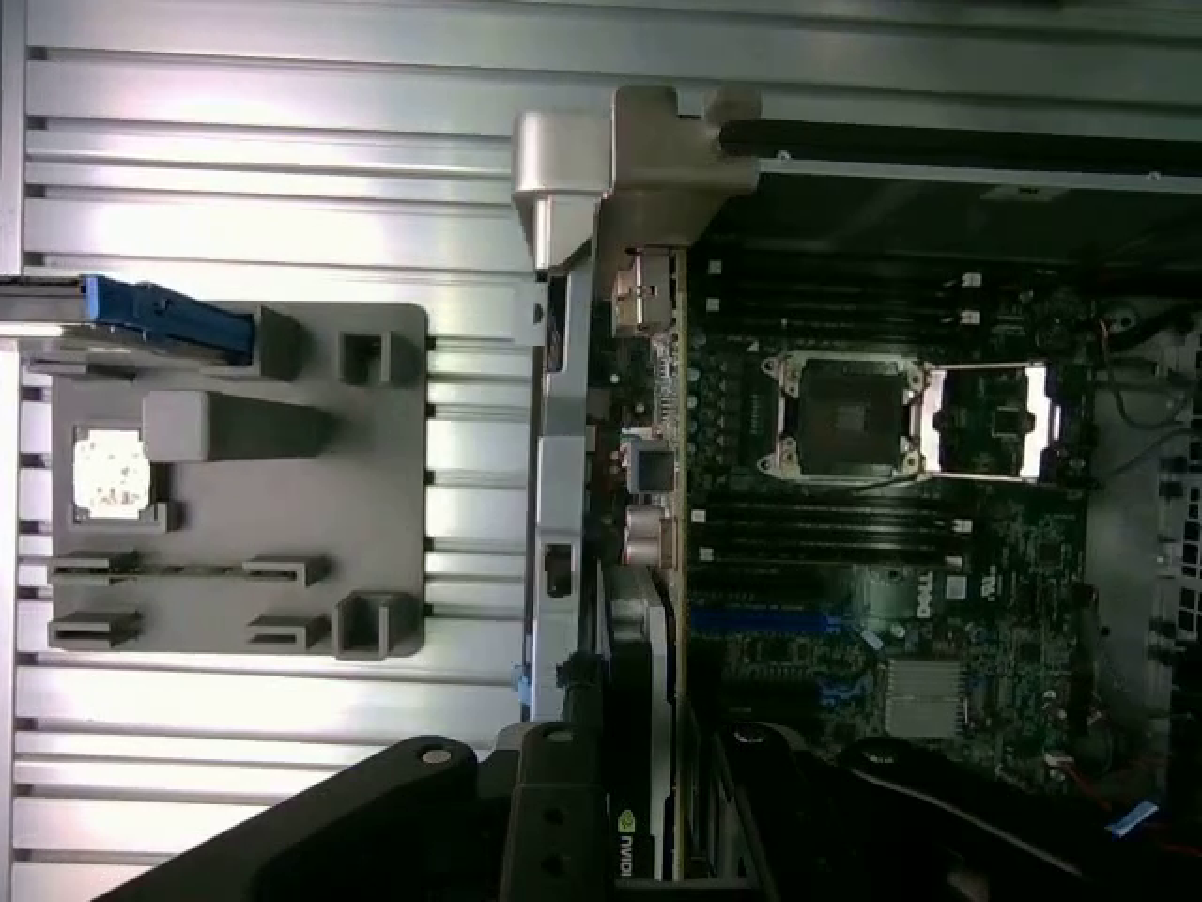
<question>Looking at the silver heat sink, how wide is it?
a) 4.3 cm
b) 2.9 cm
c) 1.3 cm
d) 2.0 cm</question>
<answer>a</answer>
